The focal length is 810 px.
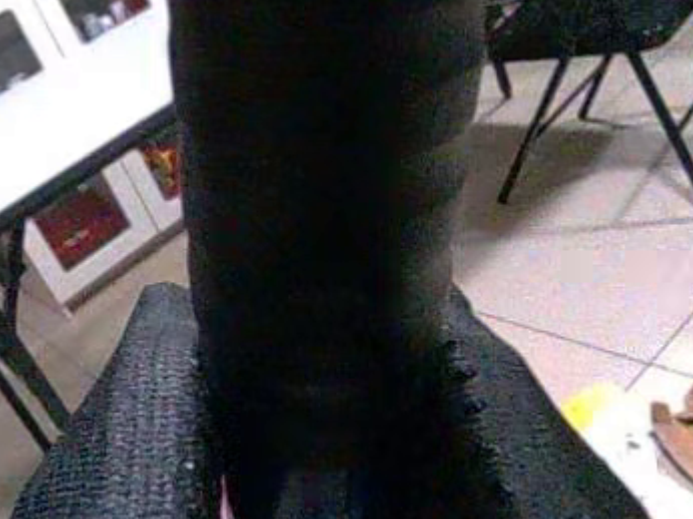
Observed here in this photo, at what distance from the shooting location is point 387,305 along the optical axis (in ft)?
0.221

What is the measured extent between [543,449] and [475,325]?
0.020 metres

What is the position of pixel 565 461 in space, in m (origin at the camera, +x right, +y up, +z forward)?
(0.018, -0.017, 0.070)

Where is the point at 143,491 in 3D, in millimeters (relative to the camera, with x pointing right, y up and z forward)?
(-16, -18, 61)

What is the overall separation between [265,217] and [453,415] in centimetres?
2.7

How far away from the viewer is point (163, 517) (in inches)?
2.36

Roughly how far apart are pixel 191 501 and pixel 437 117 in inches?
1.39

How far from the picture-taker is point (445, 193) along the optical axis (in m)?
0.066

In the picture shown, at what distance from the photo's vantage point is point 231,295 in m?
0.067

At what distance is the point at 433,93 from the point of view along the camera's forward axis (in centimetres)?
6.1

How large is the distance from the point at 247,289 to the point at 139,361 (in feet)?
0.060

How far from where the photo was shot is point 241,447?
7.7 cm

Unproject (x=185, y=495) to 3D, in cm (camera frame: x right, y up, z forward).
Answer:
(-1.3, -1.9, 6.3)

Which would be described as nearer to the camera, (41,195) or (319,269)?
(319,269)

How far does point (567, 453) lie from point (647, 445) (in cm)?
122.8

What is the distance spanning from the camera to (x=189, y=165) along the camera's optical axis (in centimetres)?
6.4

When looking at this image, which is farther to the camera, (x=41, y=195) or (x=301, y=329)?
(x=41, y=195)

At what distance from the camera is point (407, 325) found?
70 millimetres

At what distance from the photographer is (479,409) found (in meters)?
0.075
